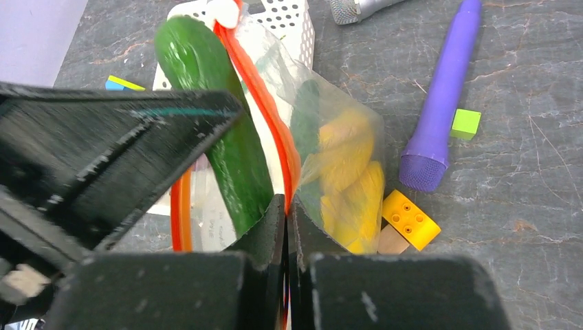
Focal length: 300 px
Q1. Is it more than 20 cm from the camera to the point at <240, 63>? (Y/N)
A1. N.

Q2. For this image, determine the depth of the point at <31, 269>. Measure in cm. Number only.
A2. 9.3

Q3. What's the 3D distance the point at <240, 63> to the point at <31, 269> (cm)? Number only.
A3. 12.0

Q4. How far back from the lens is the point at <491, 132> (cm)? Number only.
A4. 33.1

Q5. Is it the point at <150, 226> or the point at <555, 135> that's closer to the camera?
A5. point at <555, 135>

Q6. Is the point at <67, 198> or the point at <515, 308> the nearer one?
A6. point at <67, 198>

